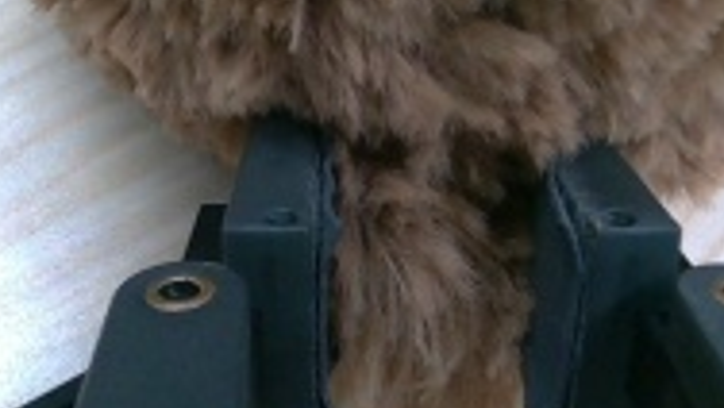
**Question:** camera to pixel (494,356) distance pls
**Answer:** 9.2 cm

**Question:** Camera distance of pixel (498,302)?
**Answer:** 8.9 cm

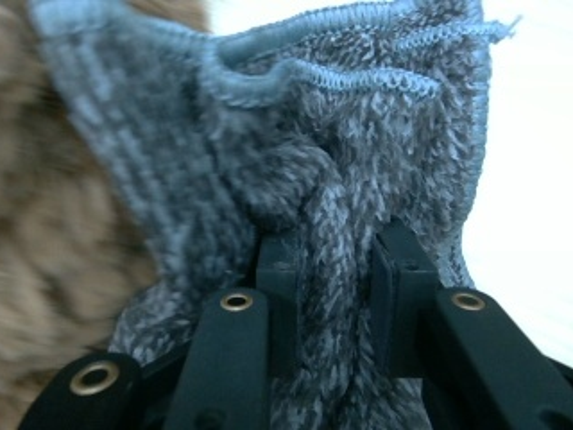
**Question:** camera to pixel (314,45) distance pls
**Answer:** 10.0 cm

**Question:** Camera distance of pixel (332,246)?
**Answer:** 9.0 cm

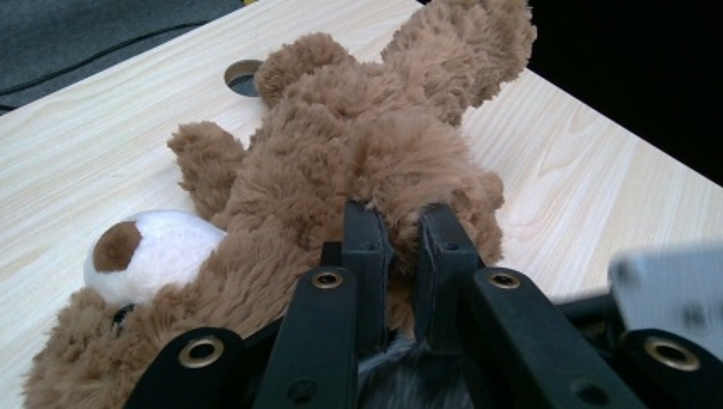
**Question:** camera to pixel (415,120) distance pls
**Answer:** 11.9 cm

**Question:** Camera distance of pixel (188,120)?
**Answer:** 30.3 cm

